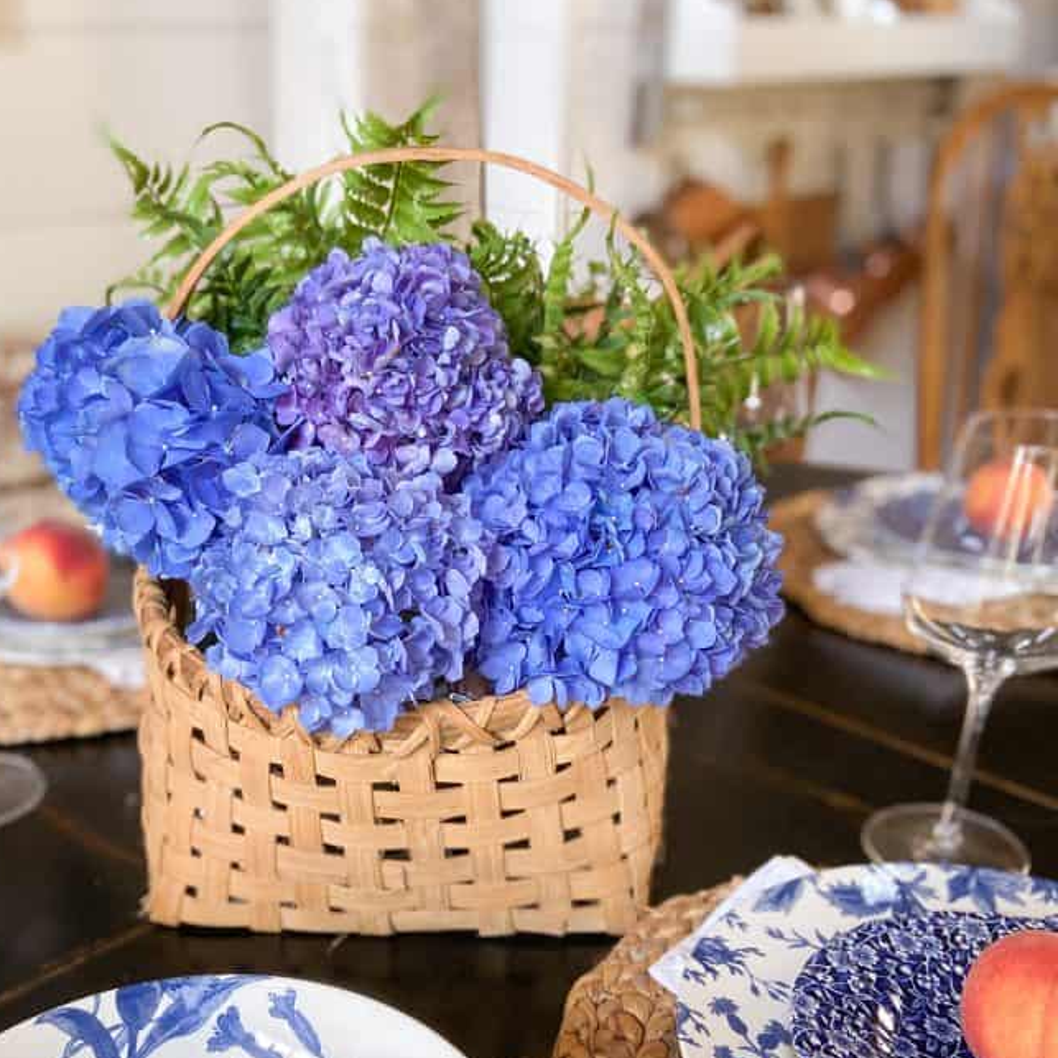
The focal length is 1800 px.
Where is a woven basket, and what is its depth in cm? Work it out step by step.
Location: (400, 788)
Edges: (359, 930), (527, 162)
Size in pixels = sqrt((527 - 359)^2 + (930 - 162)^2) = 786 px
Actual size ≈ 33.9 cm
Distance from the camera = focal length * actual size / size in pixels = 1800 * 33.9 / 786 = 77.6 cm
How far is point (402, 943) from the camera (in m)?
0.809
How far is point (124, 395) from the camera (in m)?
0.693
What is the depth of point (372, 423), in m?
0.702
